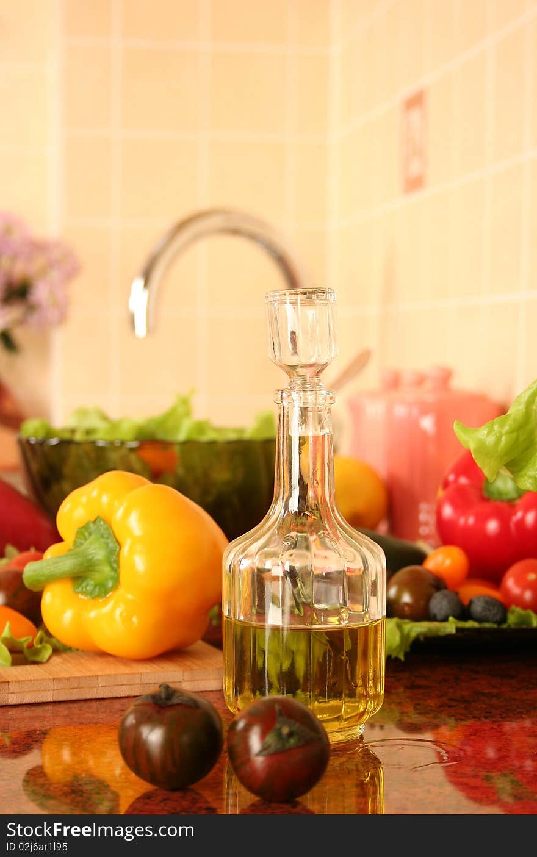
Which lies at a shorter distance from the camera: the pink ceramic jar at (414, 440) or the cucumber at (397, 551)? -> the cucumber
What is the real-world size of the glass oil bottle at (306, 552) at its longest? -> ~21.8 cm
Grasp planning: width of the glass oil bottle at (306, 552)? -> ~7.4 cm
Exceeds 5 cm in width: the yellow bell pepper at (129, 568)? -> yes
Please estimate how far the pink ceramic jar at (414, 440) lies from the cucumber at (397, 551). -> ~27.0 cm
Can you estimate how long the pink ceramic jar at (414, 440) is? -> ~13.4 cm
